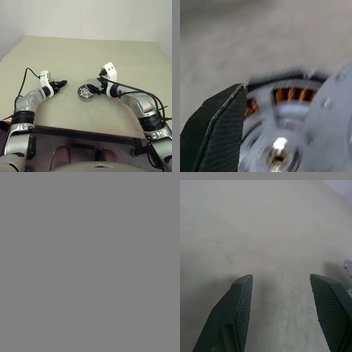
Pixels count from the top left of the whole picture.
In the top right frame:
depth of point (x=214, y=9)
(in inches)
9.4 inches
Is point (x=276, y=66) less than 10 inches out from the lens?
yep
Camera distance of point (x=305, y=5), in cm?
22.0 centimeters
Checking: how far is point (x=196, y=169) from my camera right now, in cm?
7.3 centimeters
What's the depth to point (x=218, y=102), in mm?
94 millimeters
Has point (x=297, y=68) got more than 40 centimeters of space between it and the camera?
nope
